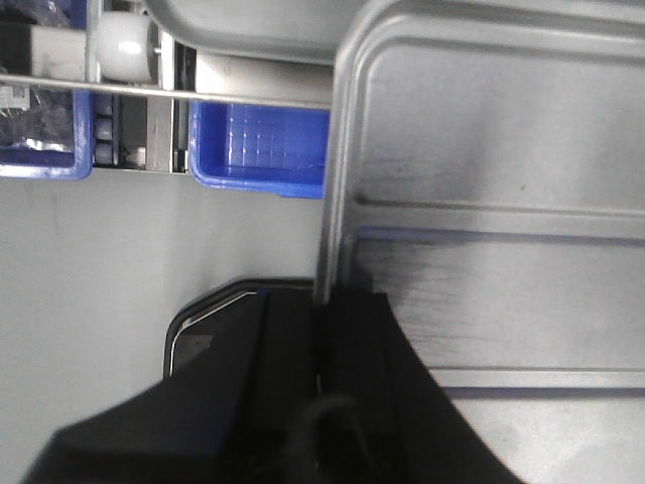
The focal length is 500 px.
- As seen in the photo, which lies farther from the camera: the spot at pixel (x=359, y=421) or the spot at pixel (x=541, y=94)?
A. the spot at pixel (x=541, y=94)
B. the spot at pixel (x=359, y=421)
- A
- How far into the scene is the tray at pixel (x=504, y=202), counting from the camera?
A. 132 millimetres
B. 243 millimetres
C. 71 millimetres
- A
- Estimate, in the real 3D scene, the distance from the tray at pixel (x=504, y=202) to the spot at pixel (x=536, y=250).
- 17 millimetres
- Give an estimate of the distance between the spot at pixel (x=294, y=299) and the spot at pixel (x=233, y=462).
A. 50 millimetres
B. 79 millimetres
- A
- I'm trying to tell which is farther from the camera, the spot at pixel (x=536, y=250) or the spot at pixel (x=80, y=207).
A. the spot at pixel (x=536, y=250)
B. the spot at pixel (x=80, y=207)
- B
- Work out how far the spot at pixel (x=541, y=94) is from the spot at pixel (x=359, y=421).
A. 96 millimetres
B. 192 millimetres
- A
